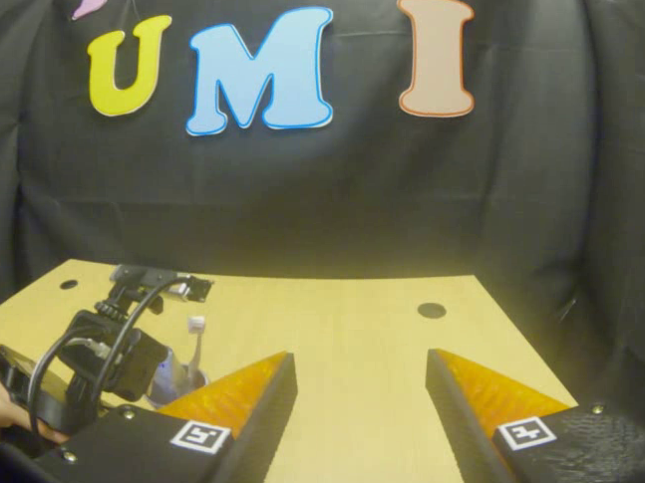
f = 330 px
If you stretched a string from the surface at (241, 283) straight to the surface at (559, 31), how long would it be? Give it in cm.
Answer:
102.5 cm
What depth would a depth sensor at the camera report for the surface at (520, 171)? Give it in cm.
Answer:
57.8 cm
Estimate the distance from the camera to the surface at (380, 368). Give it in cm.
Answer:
45.3 cm
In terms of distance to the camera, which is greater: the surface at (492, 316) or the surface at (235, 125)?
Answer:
the surface at (235, 125)
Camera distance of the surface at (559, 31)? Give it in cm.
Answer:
41.3 cm
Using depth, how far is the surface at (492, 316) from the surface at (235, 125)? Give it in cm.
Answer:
71.2 cm
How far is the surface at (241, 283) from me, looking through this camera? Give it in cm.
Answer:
75.9 cm
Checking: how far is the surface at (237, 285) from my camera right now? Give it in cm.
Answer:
74.9 cm
